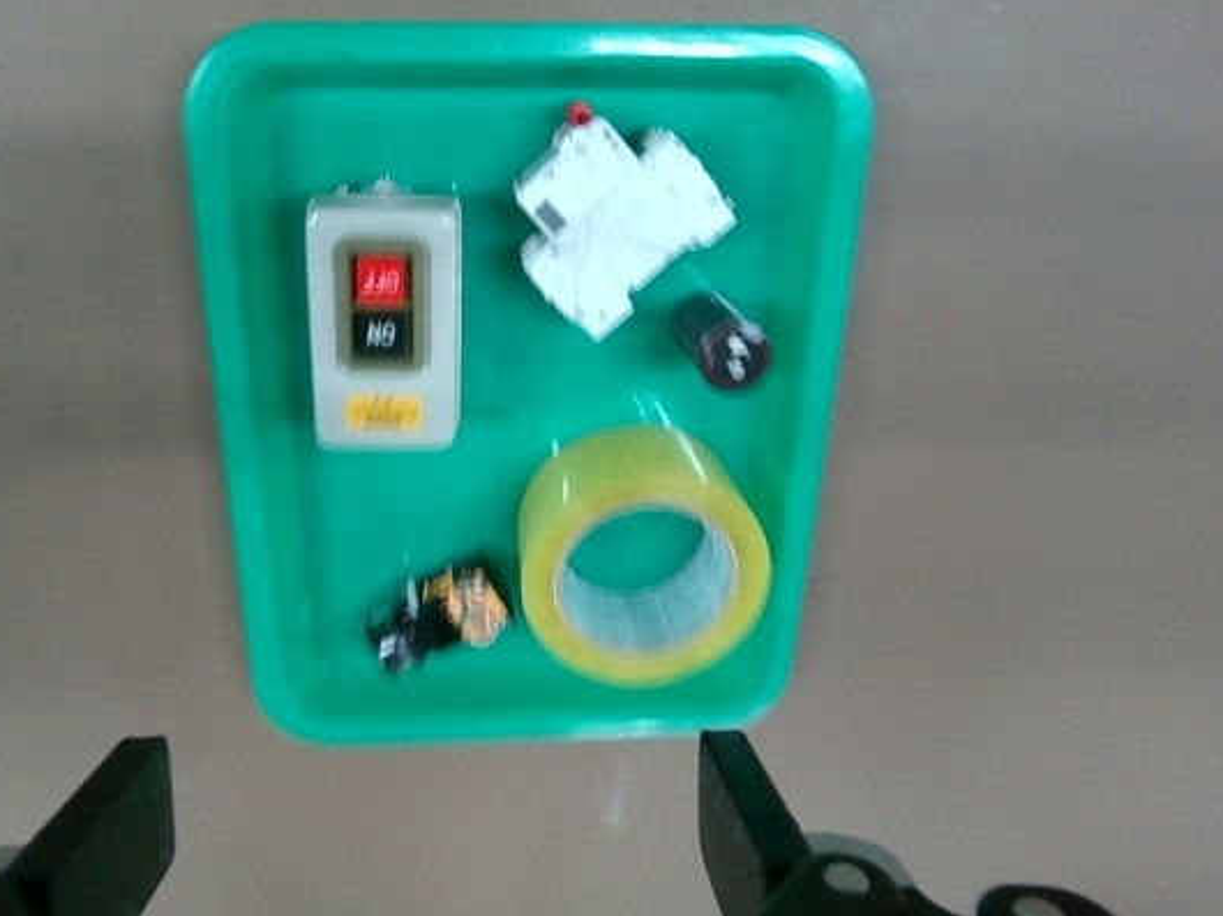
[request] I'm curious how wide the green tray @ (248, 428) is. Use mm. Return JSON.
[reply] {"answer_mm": 269}
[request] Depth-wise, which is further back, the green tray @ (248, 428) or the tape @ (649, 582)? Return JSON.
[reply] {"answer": "tape"}
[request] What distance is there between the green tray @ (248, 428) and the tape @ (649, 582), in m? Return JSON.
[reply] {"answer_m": 0.212}
